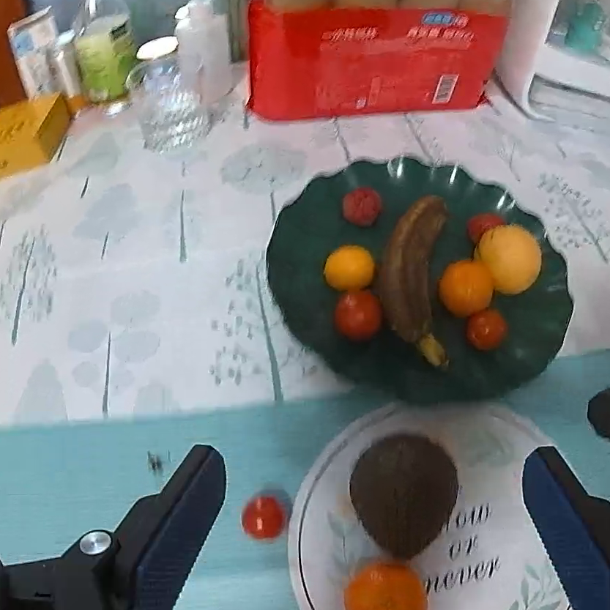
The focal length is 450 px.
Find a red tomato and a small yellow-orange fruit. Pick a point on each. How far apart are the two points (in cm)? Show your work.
Red tomato: pixel (356, 313), depth ≈ 30.3 cm
Small yellow-orange fruit: pixel (349, 266), depth ≈ 32.2 cm
Difference in the image plane ≈ 3.5 cm
Depth difference = 32.2 − 30.3 = 1.9 cm
Straight-line distance = √(difference in the image plane² + depth difference²) = √(3.5² + 1.9²) = 4.0 cm
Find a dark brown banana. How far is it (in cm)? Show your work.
Location: (408, 274)
Opposite edges: (380, 263), (430, 271)
Size in the image = √((430 − 380)² + (271 − 263)²) = 51 px
Actual size ≈ 3.7 cm
Distance = focal length × actual size ÷ size in the image = 450 × 3.7 ÷ 51 = 32.6 cm
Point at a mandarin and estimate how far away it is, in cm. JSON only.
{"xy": [385, 598], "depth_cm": 20.9}
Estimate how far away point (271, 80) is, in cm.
39.9
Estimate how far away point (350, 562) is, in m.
0.249
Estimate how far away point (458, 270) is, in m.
0.320
